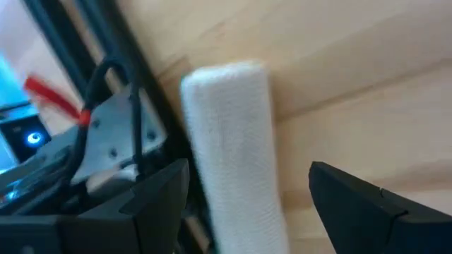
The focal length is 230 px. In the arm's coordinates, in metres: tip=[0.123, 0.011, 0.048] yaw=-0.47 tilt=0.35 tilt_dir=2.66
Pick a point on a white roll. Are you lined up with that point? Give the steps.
White roll: at (248, 189)
Where the gripper would land: (271, 129)
Gap right in the picture ~ -0.006 m
Gap up in the picture ~ -0.029 m
Picture right, in the arm's axes = (cos(yaw), sin(yaw)) = (cos(-0.47), sin(-0.47)) = (0.892, -0.453)
Picture up, in the arm's axes = (-sin(yaw), cos(yaw)) = (0.453, 0.892)
Move = gap right * picture right + gap up * picture up = -0.006 * (0.892, -0.453) + (-0.029) * (0.453, 0.892) = (-0.018, -0.023) m
New position = tip + move = (0.123, 0.011) + (-0.018, -0.023) = (0.105, -0.012) m
Distance to move = sqrt((-0.018)**2 + (-0.023)**2) = 0.029 m
Lined up (within 0.02 m)? 0.029 >= 0.02, so no
